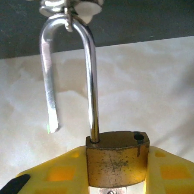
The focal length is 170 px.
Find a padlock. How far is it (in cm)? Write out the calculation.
Pixel: (116, 153)
Edges: (86, 159), (147, 159)
Span in pixels = 147 - 86 = 61 px
Real span ≈ 2.8 cm
Depth = focal length · real span / span in pixels = 170 · 2.8 / 61 = 7.8 cm
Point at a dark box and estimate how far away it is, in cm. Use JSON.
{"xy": [168, 13], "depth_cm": 8.2}
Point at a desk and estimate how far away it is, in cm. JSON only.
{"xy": [181, 95], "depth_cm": 10.7}
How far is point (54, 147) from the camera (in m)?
0.123
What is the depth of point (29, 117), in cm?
12.8
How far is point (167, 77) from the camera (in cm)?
10.9
